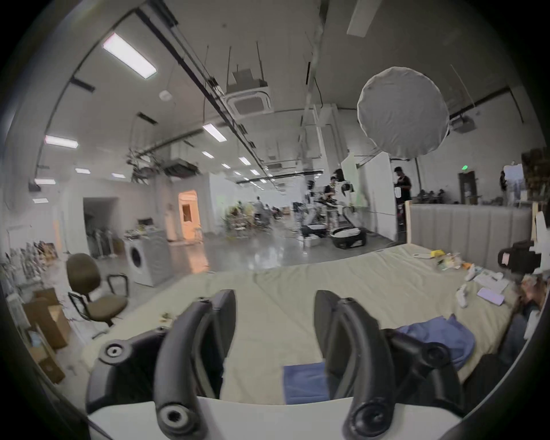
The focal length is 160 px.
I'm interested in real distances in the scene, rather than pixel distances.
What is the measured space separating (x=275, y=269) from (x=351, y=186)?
245.1cm

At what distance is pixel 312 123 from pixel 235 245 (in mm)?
6020

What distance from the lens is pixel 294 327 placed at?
20.75 inches

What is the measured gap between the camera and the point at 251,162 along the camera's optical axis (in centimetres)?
780.2

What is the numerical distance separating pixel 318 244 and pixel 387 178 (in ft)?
6.79

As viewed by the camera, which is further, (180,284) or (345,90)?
(345,90)

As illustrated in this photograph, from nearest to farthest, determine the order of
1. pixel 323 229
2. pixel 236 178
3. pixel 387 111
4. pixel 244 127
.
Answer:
1. pixel 387 111
2. pixel 323 229
3. pixel 244 127
4. pixel 236 178

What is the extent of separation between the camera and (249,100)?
2.81m

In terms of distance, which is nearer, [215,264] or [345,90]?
[215,264]

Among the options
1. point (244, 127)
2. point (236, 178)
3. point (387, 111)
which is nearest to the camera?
point (387, 111)

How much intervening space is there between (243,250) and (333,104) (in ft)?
20.95

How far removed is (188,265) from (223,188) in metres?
5.03

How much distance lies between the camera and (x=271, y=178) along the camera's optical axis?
25.348 feet

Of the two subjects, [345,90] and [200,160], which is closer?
[345,90]

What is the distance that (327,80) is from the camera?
3828 mm

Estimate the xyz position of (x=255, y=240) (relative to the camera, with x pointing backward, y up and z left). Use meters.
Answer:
(-5.227, -0.638, 0.636)

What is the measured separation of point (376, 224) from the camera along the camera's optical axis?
336.9 centimetres

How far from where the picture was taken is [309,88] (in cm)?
362.1

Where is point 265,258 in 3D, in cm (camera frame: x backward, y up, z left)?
(-326.1, -77.5, 20.2)

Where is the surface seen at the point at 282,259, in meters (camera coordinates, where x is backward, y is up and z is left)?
(-3.019, -0.734, -0.142)

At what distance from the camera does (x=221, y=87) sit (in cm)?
405.5

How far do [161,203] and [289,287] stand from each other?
7652 mm

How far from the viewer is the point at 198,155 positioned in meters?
7.04
